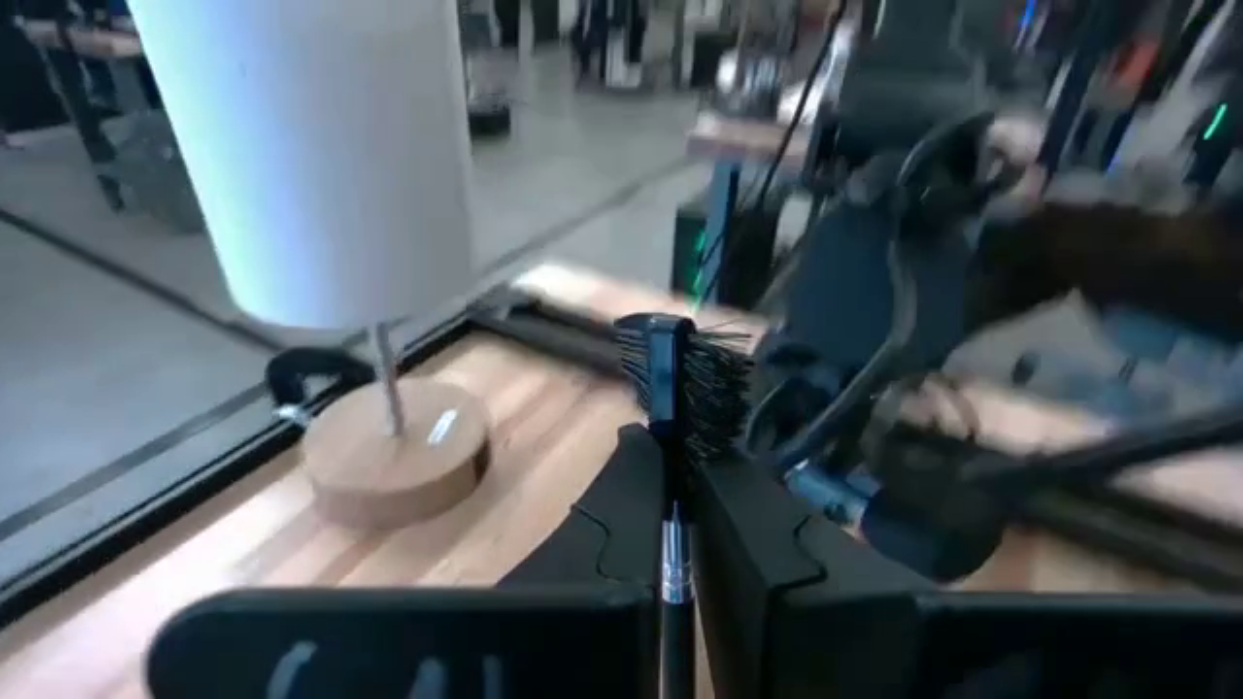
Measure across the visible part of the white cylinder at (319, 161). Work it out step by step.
Real span ≈ 14.6 cm
Edges: (186, 165), (468, 157)
Span in pixels = √((468 − 186)² + (165 − 157)²) = 282 px
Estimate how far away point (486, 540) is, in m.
0.442
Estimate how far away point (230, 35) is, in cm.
27.8
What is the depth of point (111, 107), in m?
2.928
